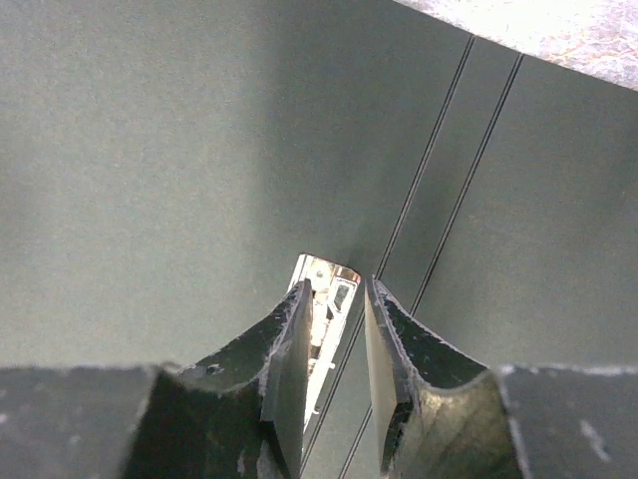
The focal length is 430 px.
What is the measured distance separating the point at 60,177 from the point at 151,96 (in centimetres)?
5.6

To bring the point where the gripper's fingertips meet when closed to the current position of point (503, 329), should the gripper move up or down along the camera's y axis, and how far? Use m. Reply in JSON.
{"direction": "down", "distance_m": 0.023}

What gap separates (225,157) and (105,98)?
5.5cm

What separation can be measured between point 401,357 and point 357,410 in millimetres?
135

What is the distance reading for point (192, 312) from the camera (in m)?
0.201

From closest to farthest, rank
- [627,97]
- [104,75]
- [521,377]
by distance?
[521,377], [627,97], [104,75]

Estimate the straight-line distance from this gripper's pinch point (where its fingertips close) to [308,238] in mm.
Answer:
42

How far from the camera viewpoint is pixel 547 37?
15.6cm

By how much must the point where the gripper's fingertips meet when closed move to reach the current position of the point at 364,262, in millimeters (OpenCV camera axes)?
(13, -7, 35)

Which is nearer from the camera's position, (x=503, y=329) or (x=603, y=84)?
(x=603, y=84)

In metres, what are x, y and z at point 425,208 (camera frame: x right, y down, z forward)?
(0.044, -0.013, 0.176)

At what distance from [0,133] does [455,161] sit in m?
0.194

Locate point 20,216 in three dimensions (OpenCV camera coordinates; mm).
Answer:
(-134, -11, 200)

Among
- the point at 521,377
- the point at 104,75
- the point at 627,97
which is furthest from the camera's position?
the point at 104,75

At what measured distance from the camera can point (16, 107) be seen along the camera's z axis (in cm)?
18.9

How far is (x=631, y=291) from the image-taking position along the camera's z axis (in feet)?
0.572

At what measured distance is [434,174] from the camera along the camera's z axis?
0.173 metres

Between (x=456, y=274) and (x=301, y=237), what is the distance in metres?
0.068

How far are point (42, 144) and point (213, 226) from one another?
81 mm

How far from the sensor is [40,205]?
19.8cm

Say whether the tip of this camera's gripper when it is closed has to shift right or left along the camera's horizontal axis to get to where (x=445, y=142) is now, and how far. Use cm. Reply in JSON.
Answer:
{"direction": "right", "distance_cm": 4.4}

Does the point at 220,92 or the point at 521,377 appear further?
the point at 220,92

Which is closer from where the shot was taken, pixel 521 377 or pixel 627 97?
pixel 521 377

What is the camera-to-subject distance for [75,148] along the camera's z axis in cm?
18.9

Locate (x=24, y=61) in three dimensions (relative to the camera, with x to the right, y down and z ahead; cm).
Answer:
(-12.1, -7.3, 18.4)

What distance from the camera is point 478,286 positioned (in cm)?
18.2

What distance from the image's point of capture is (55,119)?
0.616 feet
